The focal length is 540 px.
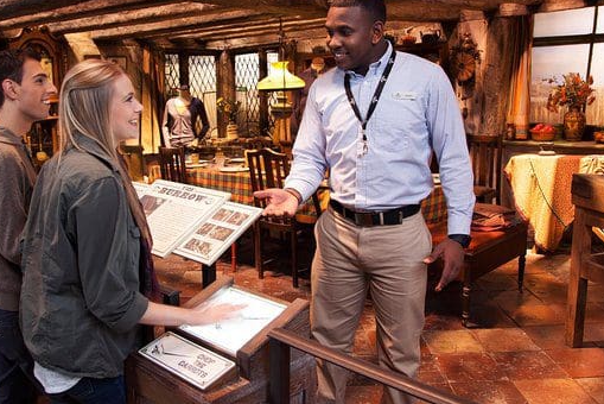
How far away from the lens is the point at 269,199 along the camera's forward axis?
2137 millimetres

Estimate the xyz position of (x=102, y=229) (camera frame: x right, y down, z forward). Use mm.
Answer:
(-503, 71, 1339)

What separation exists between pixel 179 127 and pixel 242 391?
7303 mm

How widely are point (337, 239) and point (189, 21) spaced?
5.67 meters

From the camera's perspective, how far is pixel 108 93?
145cm

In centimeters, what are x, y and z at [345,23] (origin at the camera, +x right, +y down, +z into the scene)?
(17, -69, 208)

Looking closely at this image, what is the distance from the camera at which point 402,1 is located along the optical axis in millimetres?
4887

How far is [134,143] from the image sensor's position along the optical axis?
9467 mm

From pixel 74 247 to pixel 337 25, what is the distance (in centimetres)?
130

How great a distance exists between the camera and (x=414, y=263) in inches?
87.8

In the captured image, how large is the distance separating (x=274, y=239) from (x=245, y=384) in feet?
15.3

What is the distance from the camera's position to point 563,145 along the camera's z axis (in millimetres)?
6599

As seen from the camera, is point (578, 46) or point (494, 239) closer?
point (494, 239)

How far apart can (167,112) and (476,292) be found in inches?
218

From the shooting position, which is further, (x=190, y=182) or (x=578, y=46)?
(x=578, y=46)

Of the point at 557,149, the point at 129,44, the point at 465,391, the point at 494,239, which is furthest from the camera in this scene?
the point at 129,44

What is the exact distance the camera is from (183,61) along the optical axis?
10465mm

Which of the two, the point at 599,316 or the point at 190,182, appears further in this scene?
the point at 190,182

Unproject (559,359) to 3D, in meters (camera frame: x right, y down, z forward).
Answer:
(1.61, 0.98, 3.60)

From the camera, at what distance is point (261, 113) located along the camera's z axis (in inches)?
414

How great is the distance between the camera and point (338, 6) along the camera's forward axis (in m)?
2.08

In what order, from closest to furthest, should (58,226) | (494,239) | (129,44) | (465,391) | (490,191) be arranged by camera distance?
(58,226) → (465,391) → (494,239) → (490,191) → (129,44)

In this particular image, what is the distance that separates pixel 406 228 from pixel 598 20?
5.82 m
